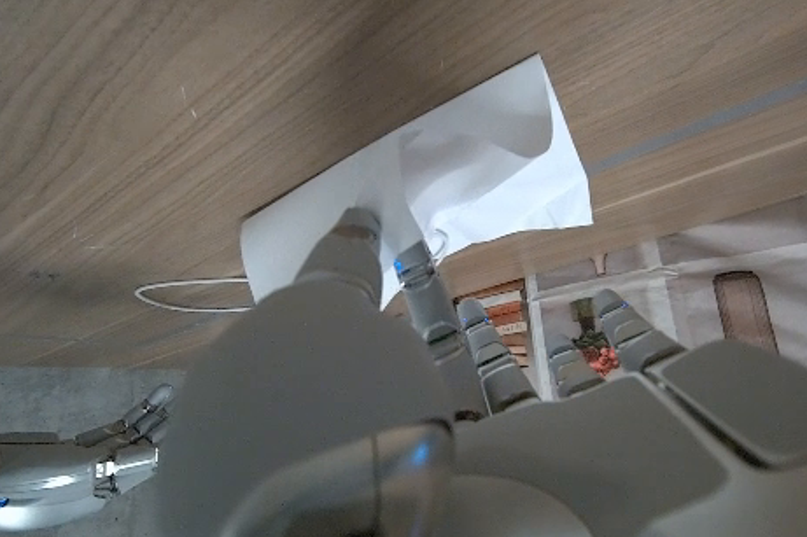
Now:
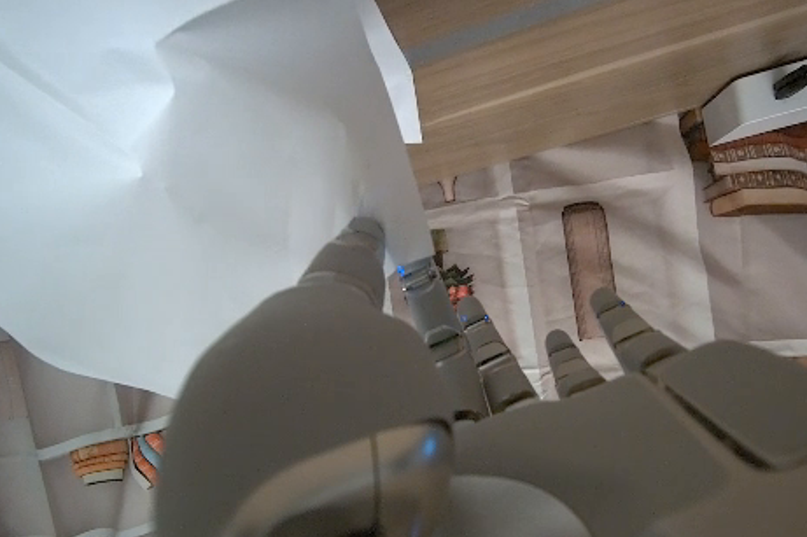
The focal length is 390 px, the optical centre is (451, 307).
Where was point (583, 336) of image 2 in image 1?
hidden
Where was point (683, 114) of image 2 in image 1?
out of view
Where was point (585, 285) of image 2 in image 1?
hidden
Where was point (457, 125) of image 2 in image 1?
[614, 211]
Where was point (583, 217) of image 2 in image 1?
[736, 285]
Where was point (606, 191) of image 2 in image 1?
[760, 261]
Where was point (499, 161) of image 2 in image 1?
[648, 239]
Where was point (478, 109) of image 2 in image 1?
[633, 198]
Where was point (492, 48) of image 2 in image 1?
[648, 155]
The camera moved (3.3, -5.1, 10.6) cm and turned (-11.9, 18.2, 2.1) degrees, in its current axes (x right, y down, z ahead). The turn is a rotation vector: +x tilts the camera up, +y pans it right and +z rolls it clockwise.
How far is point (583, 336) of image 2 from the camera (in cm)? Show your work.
Same point in image 1: hidden, so can't triangulate
Depth ≈ 49.4 cm
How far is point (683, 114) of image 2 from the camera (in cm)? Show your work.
Same point in image 1: out of view, so can't triangulate
Depth ≈ 47.0 cm
